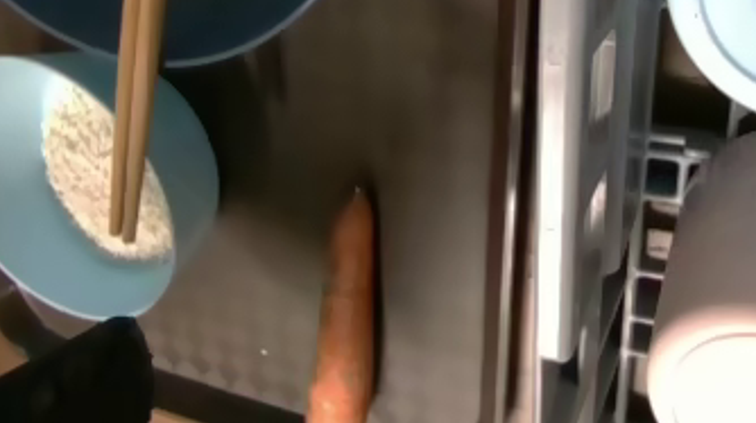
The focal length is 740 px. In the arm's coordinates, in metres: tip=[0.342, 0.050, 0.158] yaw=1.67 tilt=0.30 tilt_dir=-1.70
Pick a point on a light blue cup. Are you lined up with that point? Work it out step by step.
Light blue cup: at (3, 91)
Where the gripper would land: (590, 154)
Offset right in the picture ≈ -0.251 m
Offset up in the picture ≈ -0.033 m, ignoring height (the point only appears above the landing spot because of the viewpoint)
Picture right, in the arm's axes = (cos(yaw), sin(yaw)) = (cos(1.67), sin(1.67)) = (-0.099, 0.995)
Picture up, in the arm's axes = (-sin(yaw), cos(yaw)) = (-0.995, -0.099)
Move = offset right * picture right + offset up * picture up = -0.251 * (-0.099, 0.995) + (-0.033) * (-0.995, -0.099) = (0.058, -0.246) m
Goal = tip + move = (0.342, 0.050) + (0.058, -0.246) = (0.400, -0.196) m
Distance to move = sqrt(0.058^2 + (-0.246)^2) = 0.253 m
Lined up (within 0.02 m)? 0.253 >= 0.02, so no
